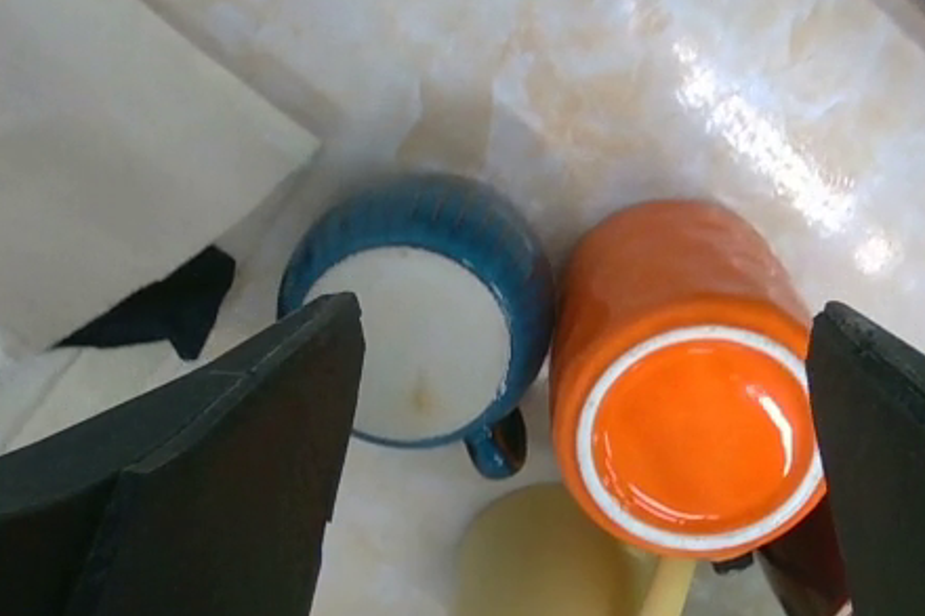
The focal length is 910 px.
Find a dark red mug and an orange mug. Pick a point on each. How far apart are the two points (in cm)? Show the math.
Dark red mug: at (799, 560), depth ~ 28.7 cm
Orange mug: at (688, 459), depth ~ 25.1 cm
Gap across the image ~ 5.8 cm
Depth gap = 28.7 - 25.1 = 3.6 cm
Total distance = sqrt(gap across the image**2 + depth gap**2) = sqrt(5.8**2 + 3.6**2) = 6.8 cm
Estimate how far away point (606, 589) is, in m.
0.295
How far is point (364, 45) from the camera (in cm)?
30.3
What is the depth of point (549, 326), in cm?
28.1
